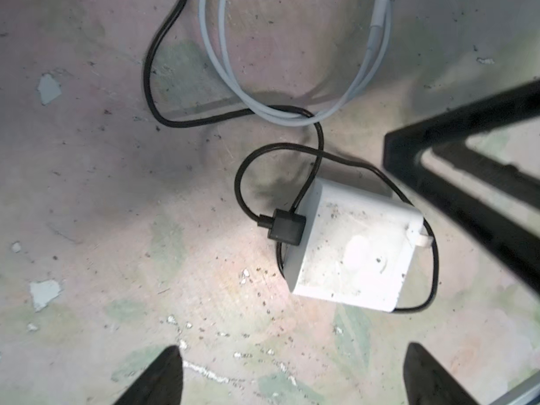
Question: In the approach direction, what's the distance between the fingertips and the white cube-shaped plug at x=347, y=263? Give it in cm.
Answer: 5

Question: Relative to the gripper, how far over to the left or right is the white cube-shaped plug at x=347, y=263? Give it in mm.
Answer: right 26

